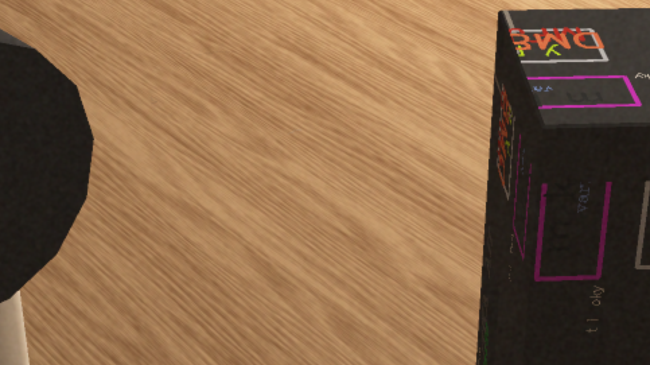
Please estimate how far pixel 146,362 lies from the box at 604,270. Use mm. Just about 273 mm.
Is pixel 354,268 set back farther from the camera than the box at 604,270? Yes.
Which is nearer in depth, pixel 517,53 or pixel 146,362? Pixel 517,53 is closer.
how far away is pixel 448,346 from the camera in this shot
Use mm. 639 mm.
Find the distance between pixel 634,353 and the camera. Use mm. Roughly 430 mm from the viewpoint.
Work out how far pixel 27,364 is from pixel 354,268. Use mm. 244 mm
